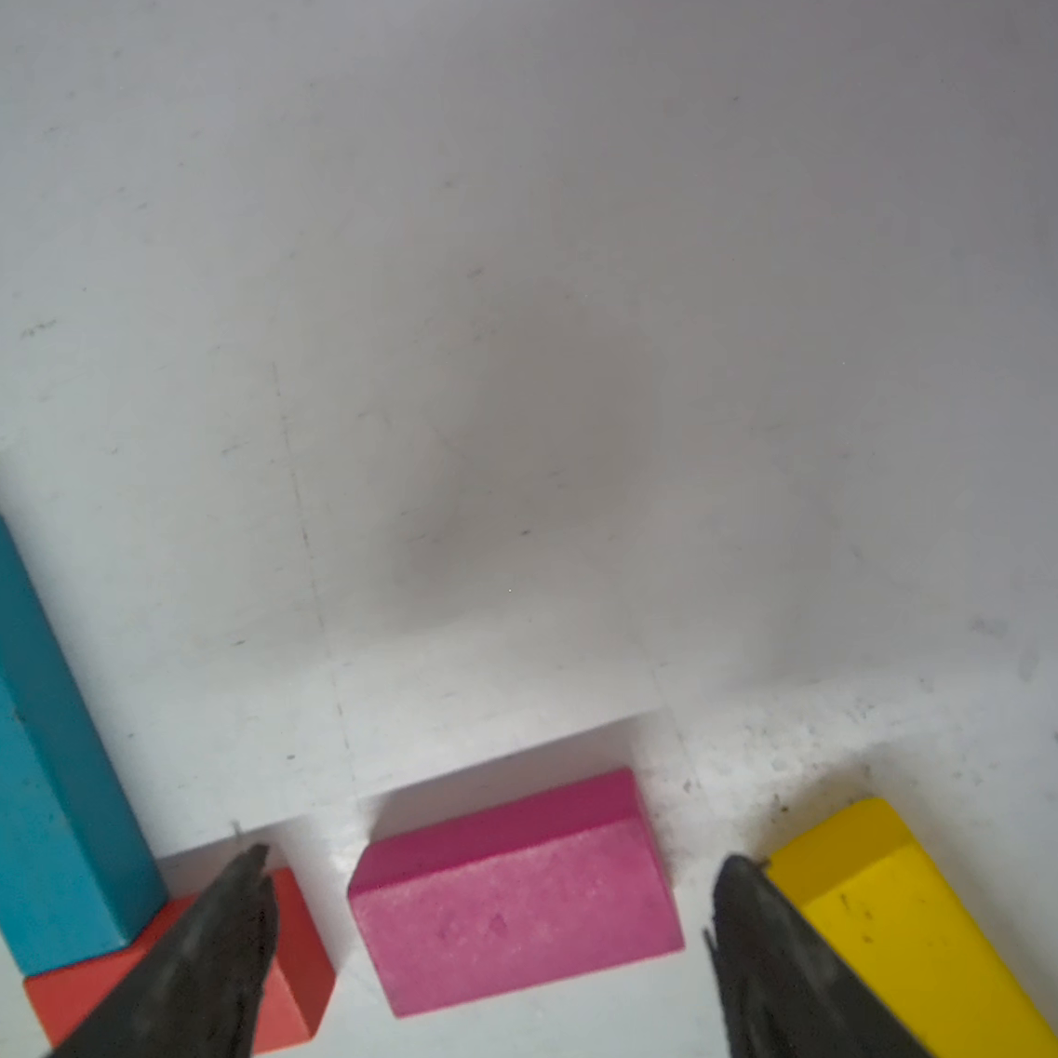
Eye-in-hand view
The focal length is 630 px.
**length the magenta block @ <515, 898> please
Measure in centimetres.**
Approximately 5.9 centimeters

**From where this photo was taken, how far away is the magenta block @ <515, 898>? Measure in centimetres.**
Approximately 11.7 centimeters

